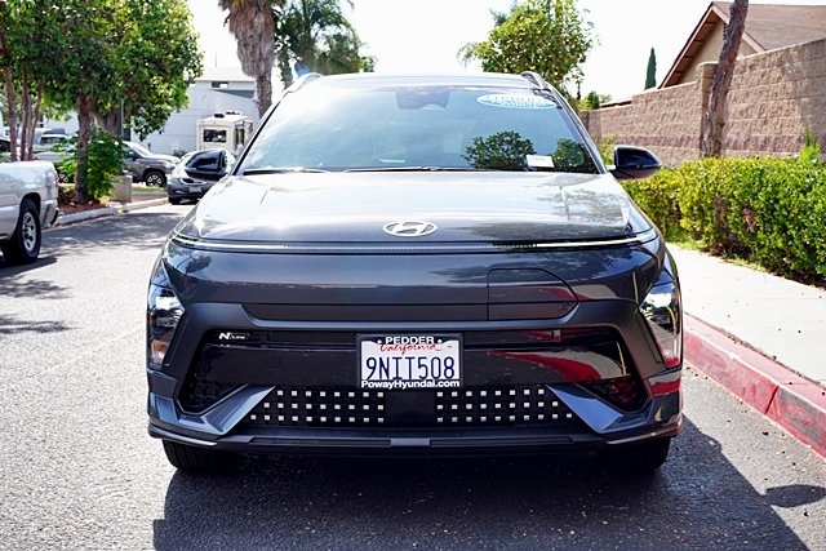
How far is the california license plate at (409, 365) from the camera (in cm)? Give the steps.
Edge pixels: (359, 362), (461, 362)
True size: about 29.9 cm
Size in the image = 461 - 359 = 102 px
Focal length: about 1050 px
Depth = focal length * true size / size in the image = 1050 * 29.9 / 102 = 307.8 cm
